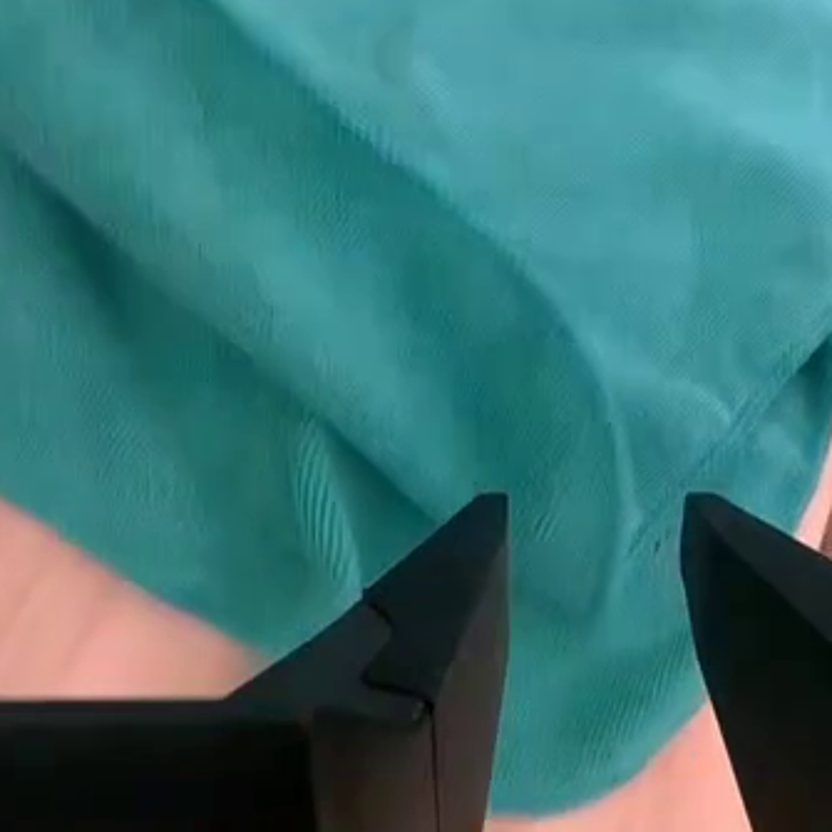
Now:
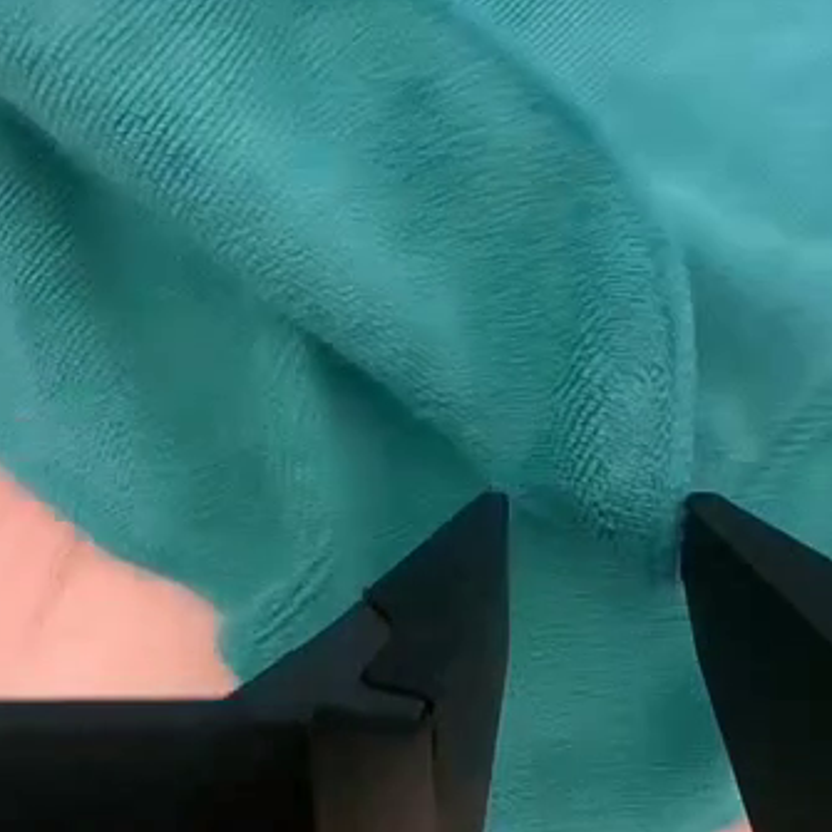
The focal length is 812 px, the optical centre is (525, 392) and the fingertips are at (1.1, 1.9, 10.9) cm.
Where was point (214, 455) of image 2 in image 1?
[239, 509]
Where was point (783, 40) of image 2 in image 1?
[643, 240]
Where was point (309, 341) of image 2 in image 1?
[326, 429]
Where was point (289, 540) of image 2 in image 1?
[306, 583]
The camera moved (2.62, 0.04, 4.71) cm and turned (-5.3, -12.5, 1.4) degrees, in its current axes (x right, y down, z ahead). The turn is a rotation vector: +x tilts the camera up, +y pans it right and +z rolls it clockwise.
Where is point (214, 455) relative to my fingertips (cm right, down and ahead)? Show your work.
Same point in image 1: (239, 509)
Lens distortion: small
With the camera's turn undone = (239, 509) rotated by (5.3, 12.5, -1.4) degrees = (430, 433)
Parallax in x = 430 − 214 = 216 px
Pixels from centre = 430 − 525 = -95 px
Depth = (focal length × move right − pixels from centre × move ahead) ÷ parallax = (812 × 2.62 − (-95) × 4.71) ÷ 216 = (2127.44 − (-447.45)) ÷ 216 = 2574.89 ÷ 216 = 11.9 cm
Right of the camera = (x − centre x) × depth ÷ focal length = (214 − 525) × 11.9 ÷ 812 = -4.6 cm
Down from the camera = (y − centre y) × depth ÷ focal length = (455 − 392) × 11.9 ÷ 812 = 0.9 cm
From the fingertips = (right, down, depth) − fingertips = (-4.6, 0.9, 11.9) − (1.1, 1.9, 10.9) = (-5.7, -1.0, 1.0) cm
If I closed now, would that point be between the fingertips? no
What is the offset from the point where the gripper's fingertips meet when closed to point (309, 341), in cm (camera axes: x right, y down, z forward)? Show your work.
Same point in image 1: (326, 429)
Lens distortion: small
With the camera's turn undone = (326, 429) rotated by (5.3, 12.5, -1.4) degrees = (507, 356)
Parallax in x = 507 − 309 = 198 px
Pixels from centre = 507 − 525 = -18 px
Depth = (focal length × move right − pixels from centre × move ahead) ÷ parallax = (812 × 2.62 − (-18) × 4.71) ÷ 198 = (2127.44 − (-84.78)) ÷ 198 = 2212.22 ÷ 198 = 11.2 cm
Right of the camera = (x − centre x) × depth ÷ focal length = (309 − 525) × 11.2 ÷ 812 = -3.0 cm
Down from the camera = (y − centre y) × depth ÷ focal length = (341 − 392) × 11.2 ÷ 812 = -0.7 cm
From the fingertips = (right, down, depth) − fingertips = (-3.0, -0.7, 11.2) − (1.1, 1.9, 10.9) = (-4.1, -2.6, 0.3) cm
If I closed now, would that point be between the fingertips? no
